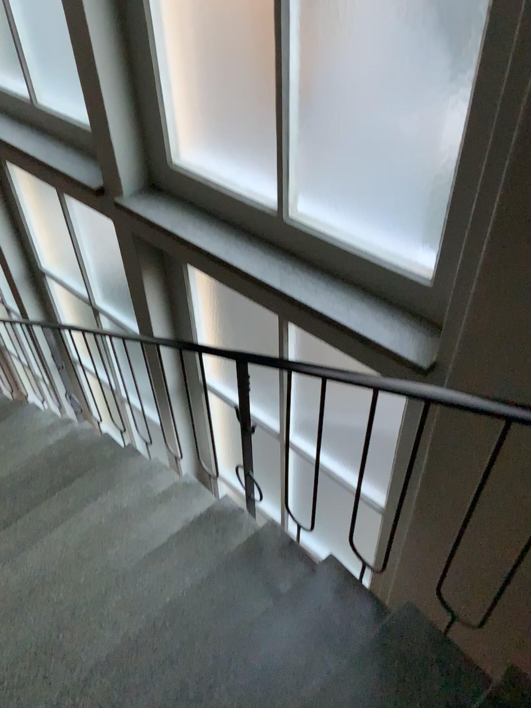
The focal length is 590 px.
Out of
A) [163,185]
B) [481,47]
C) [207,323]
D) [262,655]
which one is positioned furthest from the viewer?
[207,323]

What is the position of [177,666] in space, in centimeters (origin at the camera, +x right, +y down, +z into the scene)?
(-28, 103, 189)

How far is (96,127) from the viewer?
2.30m

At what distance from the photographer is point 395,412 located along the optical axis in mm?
2232

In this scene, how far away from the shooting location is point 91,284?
152 inches

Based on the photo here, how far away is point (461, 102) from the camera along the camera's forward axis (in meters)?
1.42

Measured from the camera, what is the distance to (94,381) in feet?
12.1

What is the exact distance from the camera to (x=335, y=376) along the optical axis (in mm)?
1562

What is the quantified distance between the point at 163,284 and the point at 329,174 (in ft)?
4.04

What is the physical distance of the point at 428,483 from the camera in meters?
1.90

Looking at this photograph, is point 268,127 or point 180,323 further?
point 180,323

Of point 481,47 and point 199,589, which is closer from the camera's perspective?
point 481,47

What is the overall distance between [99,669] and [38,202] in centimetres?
261

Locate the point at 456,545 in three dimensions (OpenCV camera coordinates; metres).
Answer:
(0.63, 0.66, 1.94)

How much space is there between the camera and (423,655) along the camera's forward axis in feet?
5.42

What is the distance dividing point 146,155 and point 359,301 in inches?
45.2

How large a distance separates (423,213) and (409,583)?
1404mm

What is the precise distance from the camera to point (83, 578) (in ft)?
8.29

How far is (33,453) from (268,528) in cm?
227

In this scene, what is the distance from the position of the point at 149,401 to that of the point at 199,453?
1.29 ft

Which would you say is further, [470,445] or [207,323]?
[207,323]

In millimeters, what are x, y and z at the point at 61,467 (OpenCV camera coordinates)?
(-1279, 760, 3689)

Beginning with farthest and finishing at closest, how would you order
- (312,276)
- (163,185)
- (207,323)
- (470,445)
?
1. (207,323)
2. (163,185)
3. (312,276)
4. (470,445)
